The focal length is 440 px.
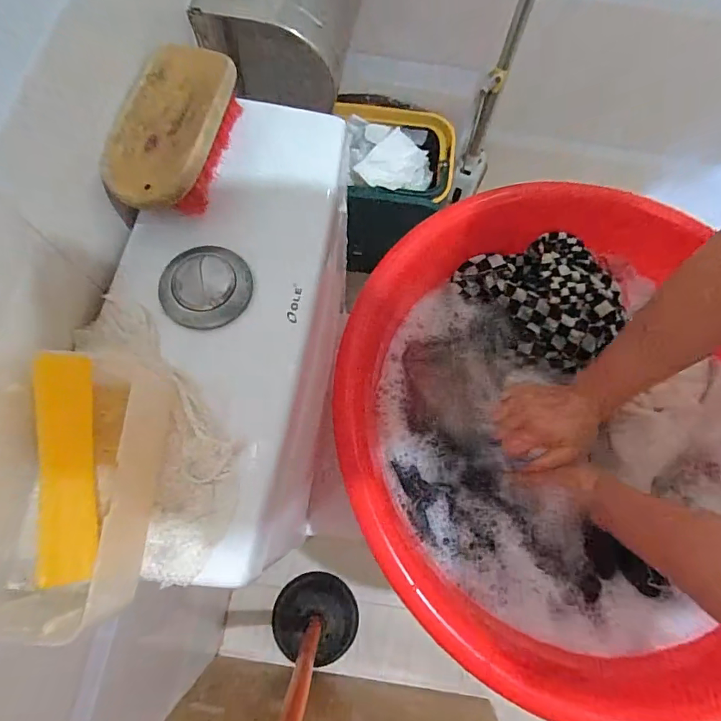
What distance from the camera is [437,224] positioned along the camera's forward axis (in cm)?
48.2

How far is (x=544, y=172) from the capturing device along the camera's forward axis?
101.3cm

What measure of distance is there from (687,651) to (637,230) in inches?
17.27

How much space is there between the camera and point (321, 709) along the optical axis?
2.280 ft

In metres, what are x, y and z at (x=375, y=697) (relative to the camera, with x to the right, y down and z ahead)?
(0.026, 0.590, 0.780)

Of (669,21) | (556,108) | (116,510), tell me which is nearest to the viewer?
(116,510)

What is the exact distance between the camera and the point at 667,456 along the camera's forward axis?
479 mm

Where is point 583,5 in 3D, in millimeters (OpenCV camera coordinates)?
(348, -554, 694)

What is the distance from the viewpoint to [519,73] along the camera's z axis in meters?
0.804

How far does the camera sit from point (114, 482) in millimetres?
248

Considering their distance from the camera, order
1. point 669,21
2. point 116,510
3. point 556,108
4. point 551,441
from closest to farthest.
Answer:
1. point 116,510
2. point 551,441
3. point 669,21
4. point 556,108

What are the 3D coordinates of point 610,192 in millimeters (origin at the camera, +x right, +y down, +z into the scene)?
(287, -193, 511)

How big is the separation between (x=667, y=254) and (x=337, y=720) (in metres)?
0.786

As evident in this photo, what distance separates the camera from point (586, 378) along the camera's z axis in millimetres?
471

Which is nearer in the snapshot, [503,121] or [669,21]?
[669,21]

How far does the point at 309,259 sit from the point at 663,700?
0.476 meters

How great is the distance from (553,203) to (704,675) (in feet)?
1.585

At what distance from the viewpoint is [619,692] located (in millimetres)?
386

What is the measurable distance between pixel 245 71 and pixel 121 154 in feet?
0.602

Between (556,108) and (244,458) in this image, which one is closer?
(244,458)

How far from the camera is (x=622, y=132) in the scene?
3.027 ft

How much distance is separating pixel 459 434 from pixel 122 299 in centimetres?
36.0

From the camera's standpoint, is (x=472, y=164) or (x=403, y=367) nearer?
(x=403, y=367)
